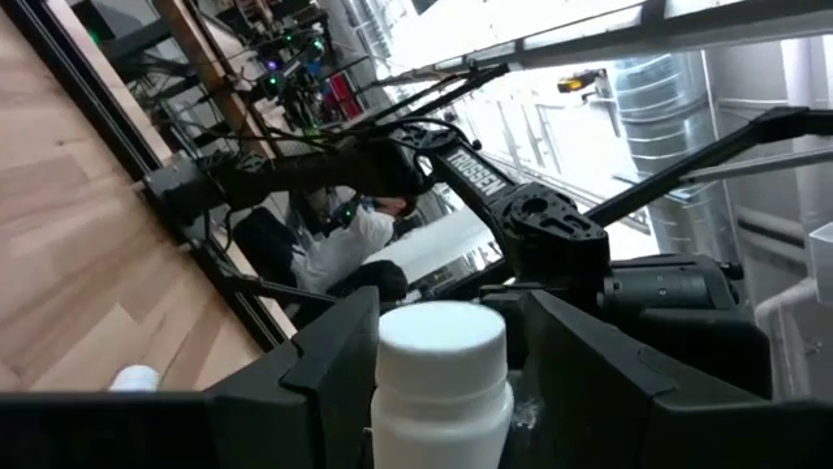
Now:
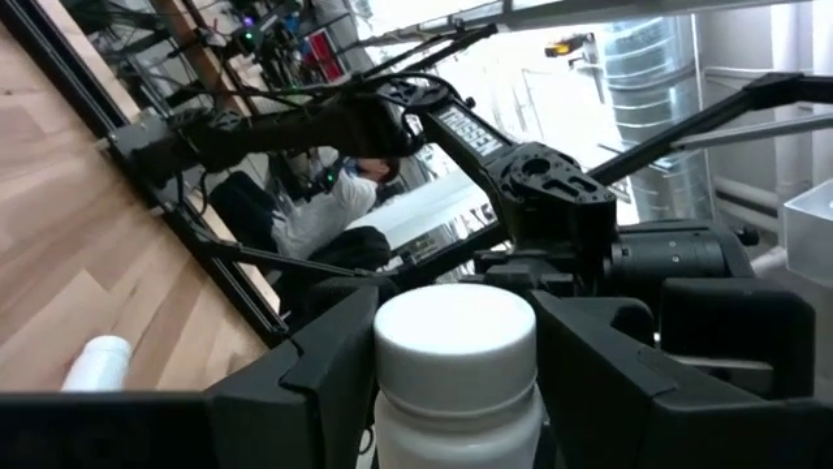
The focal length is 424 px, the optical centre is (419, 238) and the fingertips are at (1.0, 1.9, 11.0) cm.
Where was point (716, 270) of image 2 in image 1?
[699, 302]
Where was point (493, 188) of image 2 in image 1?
[496, 226]
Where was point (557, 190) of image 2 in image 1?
[554, 228]
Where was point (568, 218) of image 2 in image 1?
[565, 253]
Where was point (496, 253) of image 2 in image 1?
[500, 285]
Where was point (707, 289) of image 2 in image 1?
[677, 319]
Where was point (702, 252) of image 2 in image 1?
[687, 285]
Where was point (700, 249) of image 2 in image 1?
[686, 283]
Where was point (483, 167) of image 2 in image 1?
[487, 206]
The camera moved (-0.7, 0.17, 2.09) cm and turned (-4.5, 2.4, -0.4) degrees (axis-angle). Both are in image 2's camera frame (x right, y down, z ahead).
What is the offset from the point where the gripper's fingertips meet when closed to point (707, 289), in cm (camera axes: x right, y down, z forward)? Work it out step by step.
Same point in image 1: (677, 319)
Lens distortion: small
Without the rotation = (677, 319) rotated by (4.5, -2.4, 0.4) degrees = (650, 285)
Disparity in x = 650 - 707 = -57 px
Pixels from centre = 650 - 419 = 231 px
Depth = (focal length · move right - pixels from centre · move ahead) / disparity = (424 · (-0.7) - 231 · 2.09) / (-57) = (-296.8 - 482.79) / (-57) = -779.59 / (-57) = 13.7 cm
Right of the camera = (x - centre x) · depth / focal length = (707 - 419) · 13.7 / 424 = 9.3 cm
Down from the camera = (y - centre y) · depth / focal length = (289 - 238) · 13.7 / 424 = 1.6 cm
Offset = (right, down, depth) - fingertips = (9.3, 1.6, 13.7) - (1.0, 1.9, 11.0) = (8.3, -0.3, 2.7) cm
Is that point where the fingertips would close? no
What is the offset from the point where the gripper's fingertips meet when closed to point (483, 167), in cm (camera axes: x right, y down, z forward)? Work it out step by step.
Same point in image 1: (487, 206)
Lens distortion: small
Without the rotation = (487, 206) rotated by (4.5, -2.4, 0.4) degrees = (470, 173)
Disparity in x = 470 - 483 = -13 px
Pixels from centre = 470 - 419 = 51 px
Depth = (focal length · move right - pixels from centre · move ahead) / disparity = (424 · (-0.7) - 51 · 2.09) / (-13) = (-296.8 - 106.59) / (-13) = -403.39 / (-13) = 31.0 cm
Right of the camera = (x - centre x) · depth / focal length = (483 - 419) · 31.0 / 424 = 4.7 cm
Down from the camera = (y - centre y) · depth / focal length = (167 - 238) · 31.0 / 424 = -5.2 cm
Offset = (right, down, depth) - fingertips = (4.7, -5.2, 31.0) - (1.0, 1.9, 11.0) = (3.7, -7.1, 20.0) cm
Is that point where the fingertips would close? no
